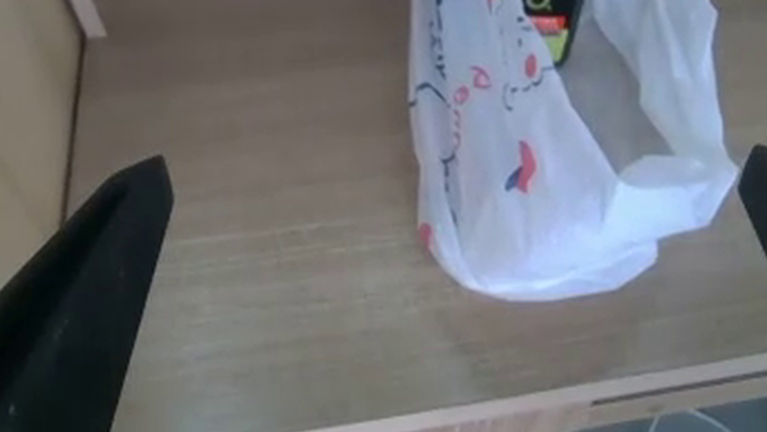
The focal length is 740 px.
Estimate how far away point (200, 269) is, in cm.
45.1
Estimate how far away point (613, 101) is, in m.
0.517
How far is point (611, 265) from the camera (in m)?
0.382
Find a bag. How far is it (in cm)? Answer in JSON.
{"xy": [575, 164], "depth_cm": 34.4}
